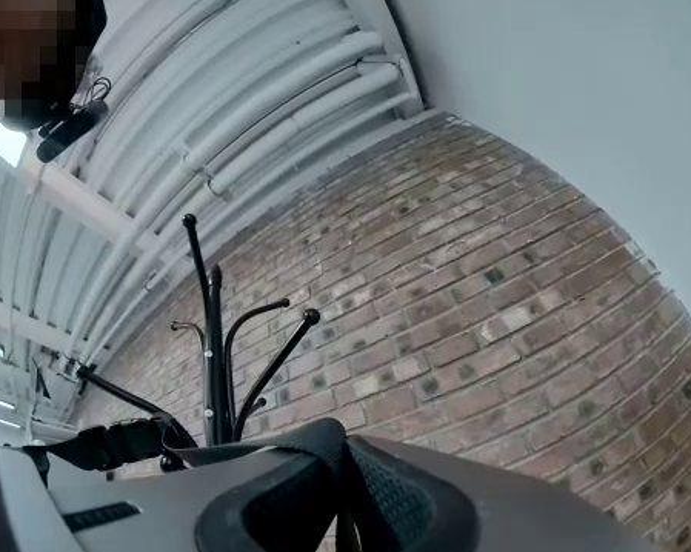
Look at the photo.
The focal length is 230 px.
The depth of the point at column 131, row 262 is 127.0 cm.
The depth of the coat rack at column 211, row 363 is 31.0 cm.
The depth of the point at column 320, row 168 is 121.1 cm.
The depth of the point at column 420, row 382 is 45.1 cm.
The depth of the point at column 348, row 411 is 47.9 cm.
The depth of the point at column 327, row 389 is 53.2 cm.
